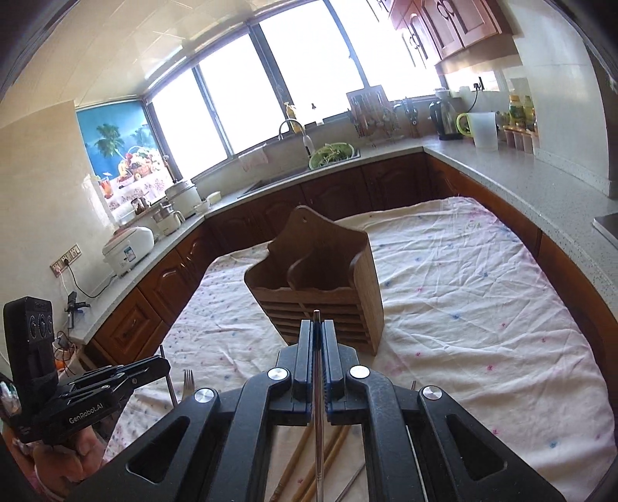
What's the camera depth reading for the spot at 279,334?
(1) 3.3 inches
(2) 1.7 inches
(3) 6.7 inches
(4) 13.5 inches
(4) 13.5 inches
How do the spot at 469,365 and the spot at 440,128 compare, which is closer to the camera?
(1) the spot at 469,365
(2) the spot at 440,128
(1) the spot at 469,365
If I'm looking through this camera, how far away is the spot at 145,100?
(1) 113.2 inches
(2) 381.7 inches
(3) 61.6 inches
(4) 207.8 inches
(3) 61.6 inches
Calculate the distance from the spot at 466,279 to the spot at 145,100.
(1) 56.7 inches
(2) 238.3 inches
(3) 488.5 inches
(4) 116.3 inches
(4) 116.3 inches
Estimate the distance from the camera to the spot at 228,114.
(1) 11.1 inches
(2) 37.3 inches
(3) 20.3 inches
(4) 68.4 inches
(4) 68.4 inches
is the camera less than 20 inches away from the spot at 466,279
(1) Yes
(2) No
(1) Yes
What depth does the camera see the spot at 257,203 at?
(1) 54.4 inches
(2) 30.3 inches
(1) 54.4 inches
Find the distance between the spot at 257,203 and the spot at 469,365.
(1) 210.7 inches
(2) 53.9 inches
(3) 27.2 inches
(4) 106.5 inches
(2) 53.9 inches
